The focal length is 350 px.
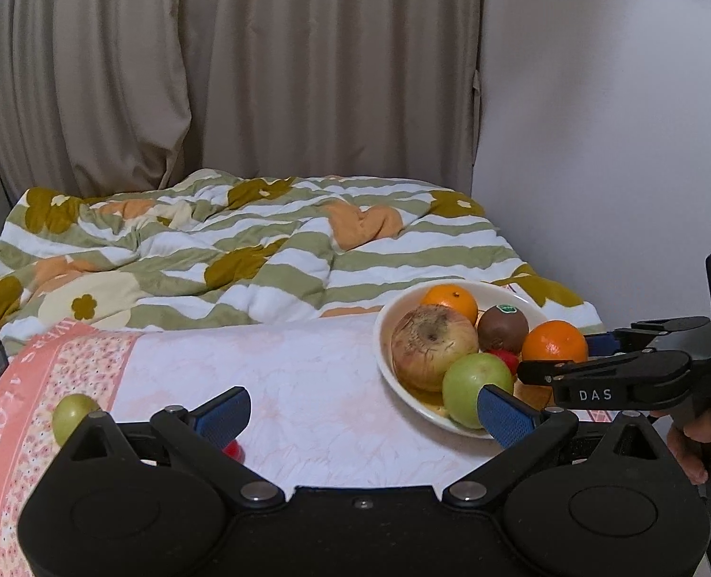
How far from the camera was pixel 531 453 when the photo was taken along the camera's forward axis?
0.07 meters

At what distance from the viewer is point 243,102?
117.2 centimetres

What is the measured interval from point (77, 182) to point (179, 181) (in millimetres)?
467

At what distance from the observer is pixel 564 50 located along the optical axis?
680mm

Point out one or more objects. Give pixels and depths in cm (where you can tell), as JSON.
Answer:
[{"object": "white-pink cloth", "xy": [278, 367], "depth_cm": 31.6}, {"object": "small red fruit", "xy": [233, 449]}, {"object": "held orange", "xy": [554, 341], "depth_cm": 23.3}, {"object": "white wall", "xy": [600, 121], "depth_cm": 63.9}, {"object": "striped floral quilt", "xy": [250, 244], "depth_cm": 85.8}, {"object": "small green fruit", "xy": [72, 417], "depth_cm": 20.0}]

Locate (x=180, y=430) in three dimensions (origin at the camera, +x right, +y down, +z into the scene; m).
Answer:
(-0.048, 0.038, 0.083)

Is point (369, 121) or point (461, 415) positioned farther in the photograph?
point (369, 121)

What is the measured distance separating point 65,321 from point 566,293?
0.81 m

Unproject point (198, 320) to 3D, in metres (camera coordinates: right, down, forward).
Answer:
(-0.298, 0.057, 0.625)

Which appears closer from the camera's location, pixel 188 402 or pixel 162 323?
pixel 188 402

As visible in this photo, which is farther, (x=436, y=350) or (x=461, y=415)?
(x=436, y=350)

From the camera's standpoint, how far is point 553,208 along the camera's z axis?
0.89m

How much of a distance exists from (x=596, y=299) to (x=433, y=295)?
0.68m

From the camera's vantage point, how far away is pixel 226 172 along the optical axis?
1.31 m

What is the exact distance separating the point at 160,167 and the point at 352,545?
4.772ft

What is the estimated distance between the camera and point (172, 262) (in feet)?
2.50

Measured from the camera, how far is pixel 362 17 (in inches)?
40.18

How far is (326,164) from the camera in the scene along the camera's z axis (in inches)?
54.07
